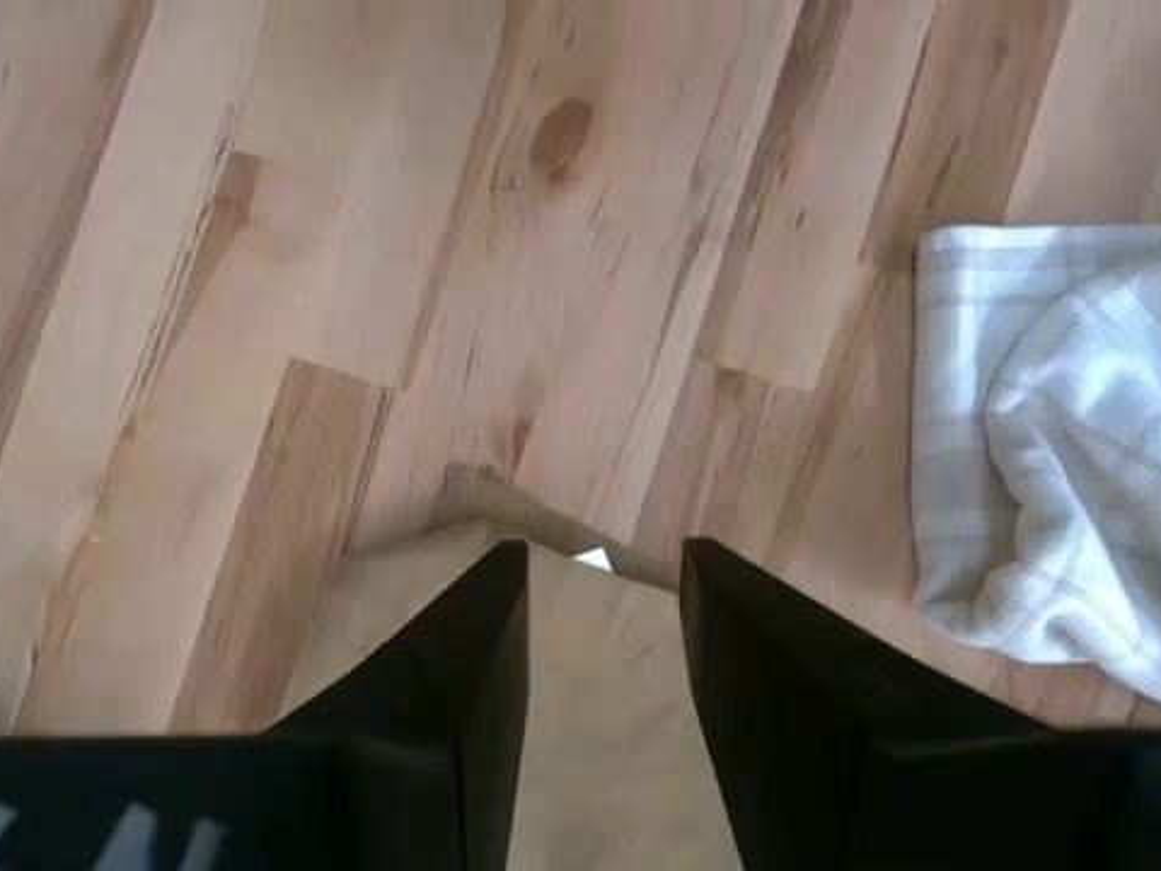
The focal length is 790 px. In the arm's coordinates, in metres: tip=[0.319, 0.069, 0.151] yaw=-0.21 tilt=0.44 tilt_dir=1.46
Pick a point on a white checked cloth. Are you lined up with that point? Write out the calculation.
White checked cloth: at (1108, 414)
Spot straight below the gripper: (593, 528)
Gap right in the image: about 0.157 m
Gap up in the image: about 0.036 m
Image right, in the arm's axes = (cos(yaw), sin(yaw)) = (cos(-0.21), sin(-0.21)) = (0.978, -0.208)
Image up, in the arm's axes = (-sin(yaw), cos(yaw)) = (0.208, 0.978)
Move = gap right * image right + gap up * image up = 0.157 * (0.978, -0.208) + 0.036 * (0.208, 0.978) = (0.161, 0.003) m
New position = tip + move = (0.319, 0.069) + (0.161, 0.003) = (0.480, 0.072) m
Length of the move = sqrt(0.161^2 + 0.003^2) = 0.161 m
Lined up (within 0.02 m)? 0.161 >= 0.02, so no
